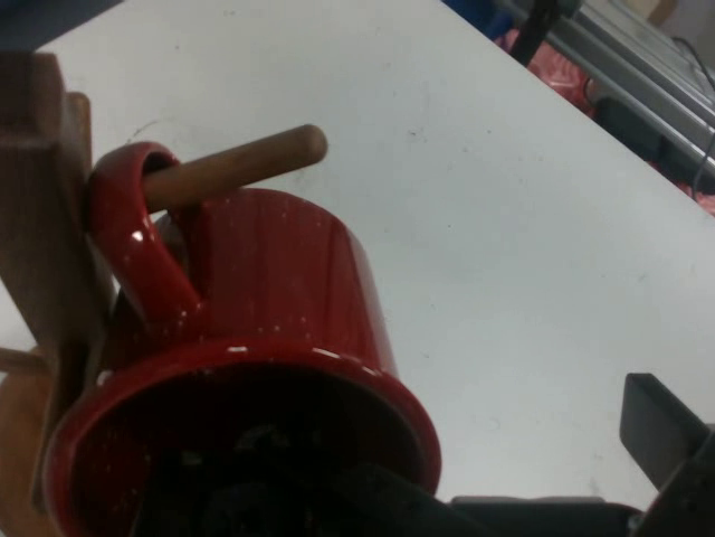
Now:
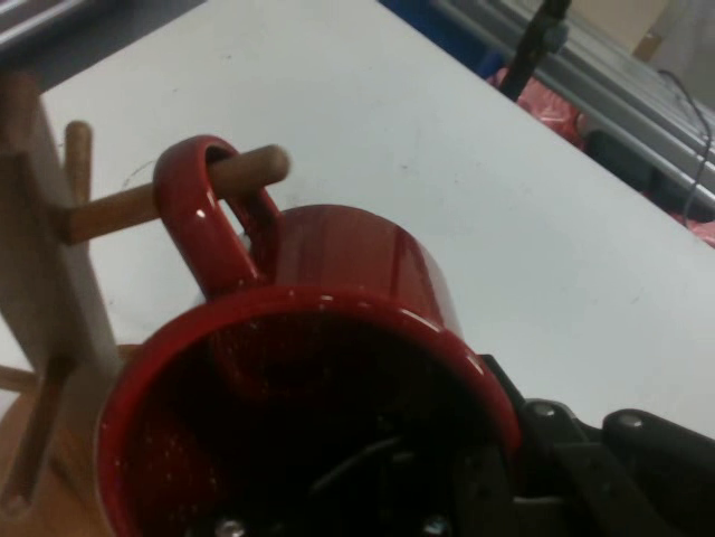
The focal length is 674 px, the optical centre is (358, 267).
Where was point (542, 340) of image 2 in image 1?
[548, 314]
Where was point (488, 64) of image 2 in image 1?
[498, 25]
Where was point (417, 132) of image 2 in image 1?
[427, 97]
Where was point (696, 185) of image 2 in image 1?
[707, 157]
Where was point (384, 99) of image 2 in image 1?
[394, 61]
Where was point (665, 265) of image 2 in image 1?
[673, 239]
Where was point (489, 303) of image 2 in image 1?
[497, 275]
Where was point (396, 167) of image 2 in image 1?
[404, 133]
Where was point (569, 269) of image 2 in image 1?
[577, 241]
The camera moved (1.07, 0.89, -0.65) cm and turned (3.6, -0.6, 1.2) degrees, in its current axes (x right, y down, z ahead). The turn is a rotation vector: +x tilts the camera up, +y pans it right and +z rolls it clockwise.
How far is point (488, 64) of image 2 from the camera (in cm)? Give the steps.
In image 1: (498, 25)
Lens distortion: small
With the camera's turn undone = (498, 25) rotated by (-3.6, 0.6, -1.2) degrees = (498, 68)
Disparity in x = 498 - 488 = 10 px
Pixels from centre = 498 - 358 = 140 px
Depth = (focal length · move right - pixels from centre · move ahead) / disparity = (674 · 1.07 - 140 · (-0.65)) / 10 = (721.18 - (-91)) / 10 = 812.18 / 10 = 81.2 cm
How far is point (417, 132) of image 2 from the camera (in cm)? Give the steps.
In image 1: (427, 97)
Lens distortion: small
With the camera's turn undone = (427, 97) rotated by (-3.6, 0.6, -1.2) degrees = (430, 140)
Disparity in x = 430 - 417 = 13 px
Pixels from centre = 430 - 358 = 72 px
Depth = (focal length · move right - pixels from centre · move ahead) / disparity = (674 · 1.07 - 72 · (-0.65)) / 13 = (721.18 - (-46.8)) / 13 = 767.98 / 13 = 59.1 cm
